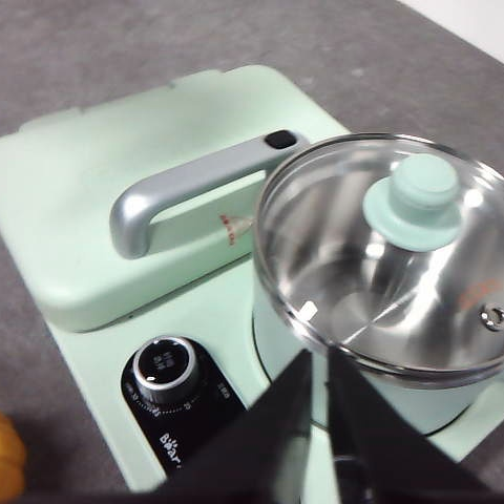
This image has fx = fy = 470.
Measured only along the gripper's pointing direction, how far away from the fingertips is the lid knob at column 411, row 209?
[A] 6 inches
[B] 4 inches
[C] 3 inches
B
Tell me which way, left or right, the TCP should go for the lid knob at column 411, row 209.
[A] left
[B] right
B
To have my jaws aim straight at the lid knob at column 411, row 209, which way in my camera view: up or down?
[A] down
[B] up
B
